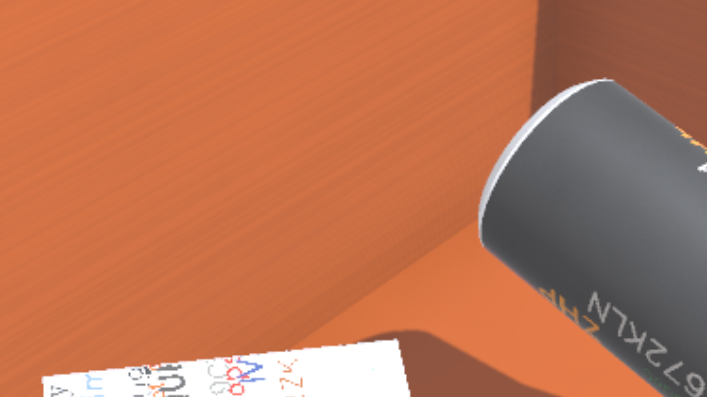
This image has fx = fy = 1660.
**Question:** How far back is the surface at (x=303, y=186) relative to the can @ (x=698, y=280), as seen by the camera? No need to be exact. Answer in a sentence.
**Answer:** It's 14 cm farther away.

**Question:** If I'm looking through this camera, how far away is the surface at (x=634, y=154)? No need to be exact. Answer in a sentence.
**Answer:** It's roughly 47 cm from the lens.

**Question:** Hey, which is nearer the camera, the surface at (x=547, y=227) or the surface at (x=341, y=250)? Answer in a sentence.
**Answer:** The surface at (x=547, y=227) is nearer the lens.

**Question:** Which is the more faraway one, the surface at (x=517, y=174) or the surface at (x=636, y=48)? Tell me briefly.
**Answer:** Looks like the surface at (x=636, y=48).

**Question:** Estimate the camera's range to the surface at (x=547, y=82). No need to be exact. Tell me briefly.
**Answer:** Approximately 69 cm.

**Question:** Give an estimate of the distance between the can @ (x=698, y=280) and the surface at (x=517, y=174). No need to be exact. Tell me briefly.
**Answer:** About 6 cm, straight-line.

**Question:** Please compute the straight-line distance between the surface at (x=341, y=250) and the surface at (x=547, y=82). No need to be exact. Tell me briefly.
**Answer:** Best guess: 13 cm.

